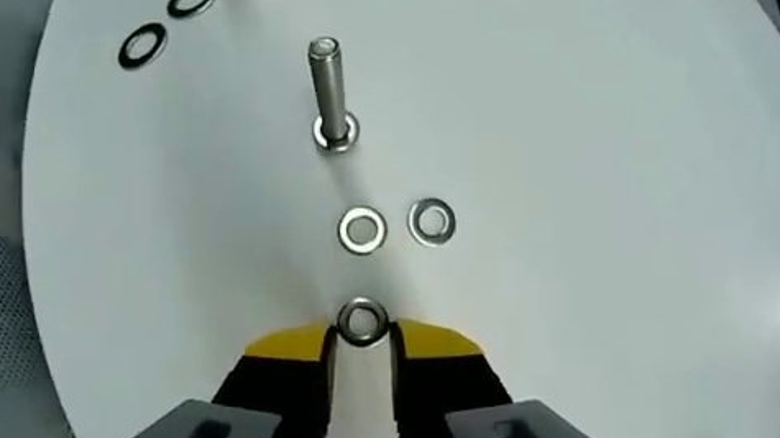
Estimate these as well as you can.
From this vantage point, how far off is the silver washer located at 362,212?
~13.8 centimeters
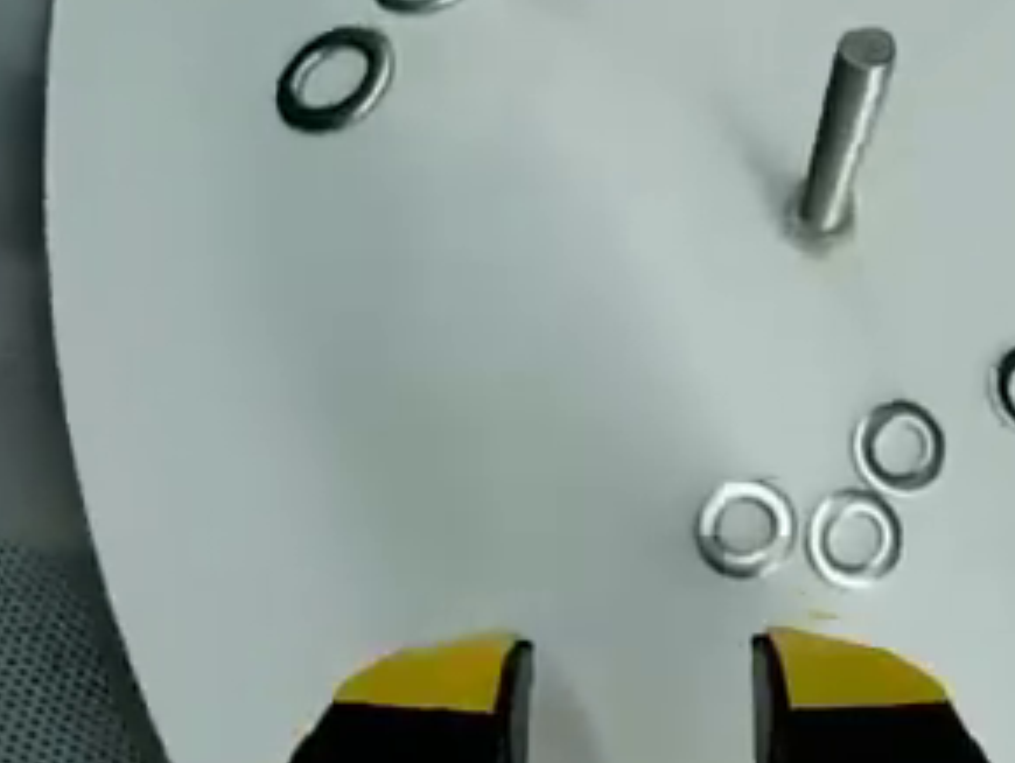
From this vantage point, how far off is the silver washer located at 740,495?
~14.0 centimeters
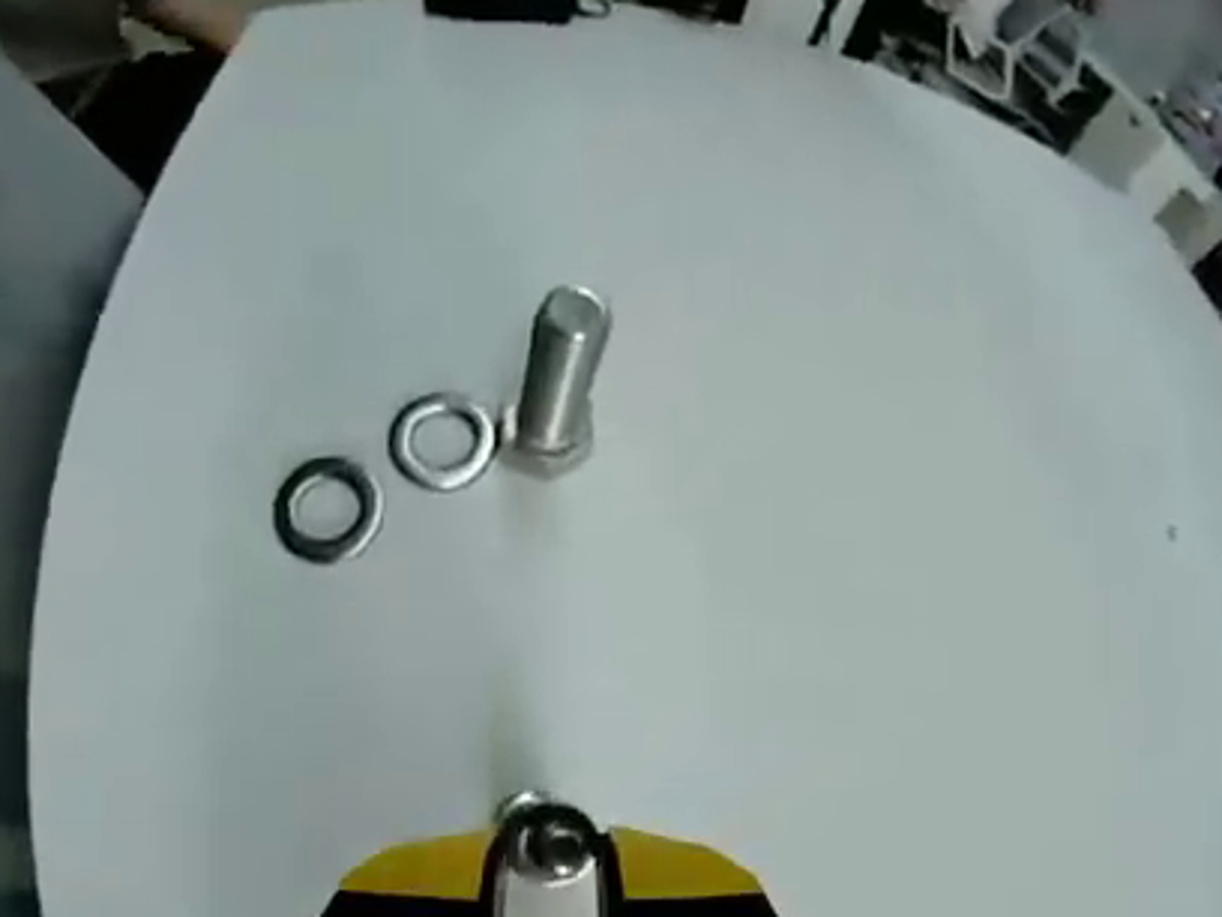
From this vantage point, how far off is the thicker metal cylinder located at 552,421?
~18.4 centimeters
